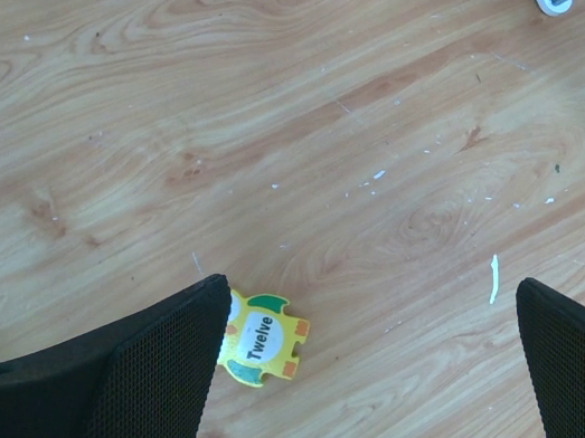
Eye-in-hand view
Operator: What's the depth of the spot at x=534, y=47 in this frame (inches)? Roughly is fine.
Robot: Looks like 13 inches.
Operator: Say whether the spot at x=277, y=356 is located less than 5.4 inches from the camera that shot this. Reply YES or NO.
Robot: NO
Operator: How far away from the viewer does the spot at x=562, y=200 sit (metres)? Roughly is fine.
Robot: Close to 0.32 metres.
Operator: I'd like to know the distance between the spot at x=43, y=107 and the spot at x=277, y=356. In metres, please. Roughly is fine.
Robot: Roughly 0.22 metres.
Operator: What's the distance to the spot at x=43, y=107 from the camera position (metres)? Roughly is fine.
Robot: Looks like 0.33 metres.
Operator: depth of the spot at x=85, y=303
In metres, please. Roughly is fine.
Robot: 0.31 metres, roughly.
